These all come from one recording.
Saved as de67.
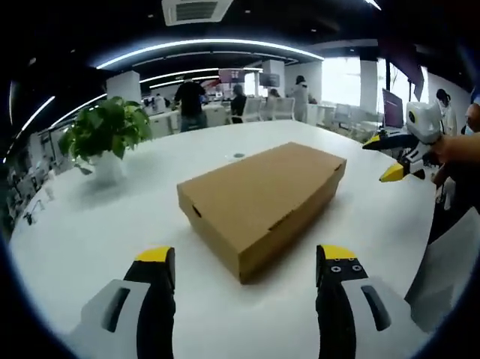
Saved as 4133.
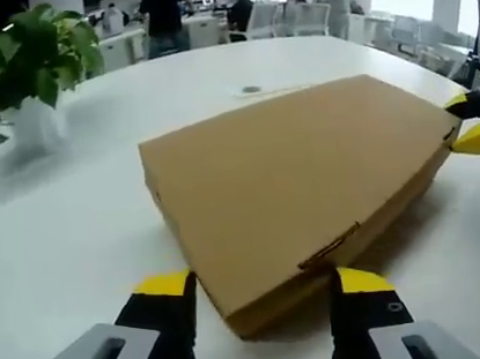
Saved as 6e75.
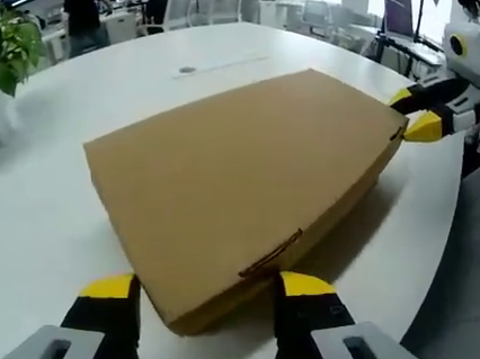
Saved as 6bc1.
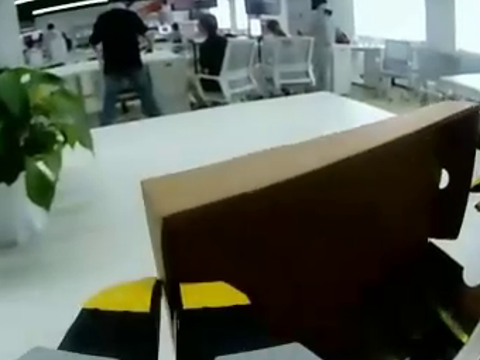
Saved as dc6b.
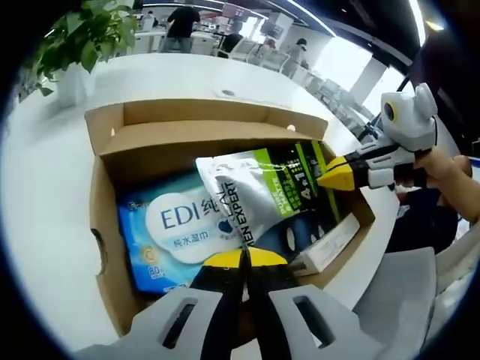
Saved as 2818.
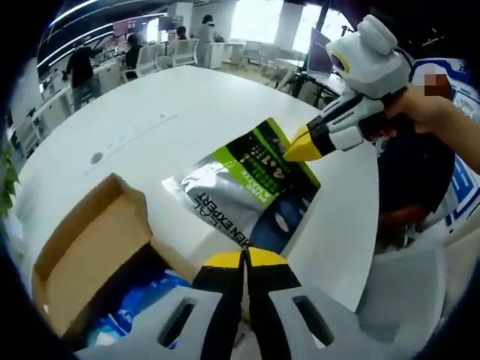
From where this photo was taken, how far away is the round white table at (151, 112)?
~0.38 m

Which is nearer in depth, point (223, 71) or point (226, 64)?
Point (223, 71)

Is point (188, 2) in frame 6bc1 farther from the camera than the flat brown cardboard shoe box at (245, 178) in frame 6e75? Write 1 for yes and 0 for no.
1

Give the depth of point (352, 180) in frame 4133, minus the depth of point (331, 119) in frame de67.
-3.97 m

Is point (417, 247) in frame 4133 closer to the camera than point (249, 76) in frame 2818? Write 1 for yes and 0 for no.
1

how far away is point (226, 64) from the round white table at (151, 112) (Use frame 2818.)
~4.54 m

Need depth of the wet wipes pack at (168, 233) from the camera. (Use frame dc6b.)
~0.13 m

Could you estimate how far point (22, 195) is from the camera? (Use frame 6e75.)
~0.23 m

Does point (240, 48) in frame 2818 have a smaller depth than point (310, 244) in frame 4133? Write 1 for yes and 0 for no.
0

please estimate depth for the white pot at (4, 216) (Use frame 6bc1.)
~0.36 m

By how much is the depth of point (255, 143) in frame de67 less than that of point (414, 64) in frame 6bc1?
3.09 m

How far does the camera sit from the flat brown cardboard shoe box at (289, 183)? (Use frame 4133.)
~0.13 m

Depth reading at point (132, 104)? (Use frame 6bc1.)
~2.98 m

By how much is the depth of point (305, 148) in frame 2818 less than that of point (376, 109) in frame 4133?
0.04 m

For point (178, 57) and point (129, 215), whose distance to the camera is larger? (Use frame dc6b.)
Point (178, 57)

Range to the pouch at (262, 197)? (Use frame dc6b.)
~0.15 m

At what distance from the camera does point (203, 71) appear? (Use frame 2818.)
~0.70 m

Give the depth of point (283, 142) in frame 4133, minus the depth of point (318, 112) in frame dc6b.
-0.49 m

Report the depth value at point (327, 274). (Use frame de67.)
~0.07 m

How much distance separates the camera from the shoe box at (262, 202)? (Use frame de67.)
~0.19 m

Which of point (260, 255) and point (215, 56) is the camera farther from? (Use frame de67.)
Point (215, 56)

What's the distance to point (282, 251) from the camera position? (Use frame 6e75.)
~0.11 m

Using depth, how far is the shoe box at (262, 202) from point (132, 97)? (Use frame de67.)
~5.70 m

